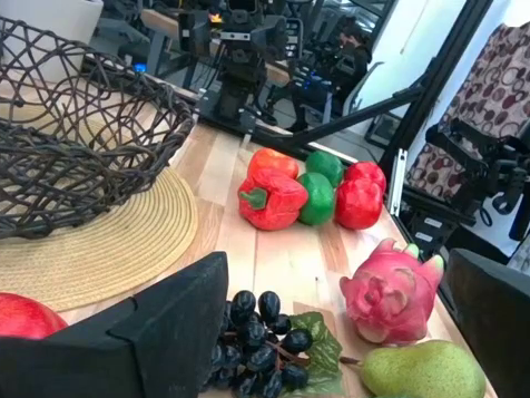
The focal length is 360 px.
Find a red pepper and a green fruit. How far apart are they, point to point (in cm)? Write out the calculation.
Red pepper: at (273, 196), depth ≈ 45.2 cm
Green fruit: at (317, 211), depth ≈ 51.0 cm
Difference in the image plane ≈ 6.1 cm
Depth difference = 51.0 - 45.2 = 5.8 cm
Total distance = sqrt(difference in the image plane^2 + depth difference^2) = sqrt(6.1^2 + 5.8^2) = 8.4 cm
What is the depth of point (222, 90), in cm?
71.6
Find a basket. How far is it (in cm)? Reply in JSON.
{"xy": [55, 129], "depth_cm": 43.4}
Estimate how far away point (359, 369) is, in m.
0.331
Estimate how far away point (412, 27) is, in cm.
499.0
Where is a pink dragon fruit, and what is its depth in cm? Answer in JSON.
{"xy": [389, 291], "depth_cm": 32.6}
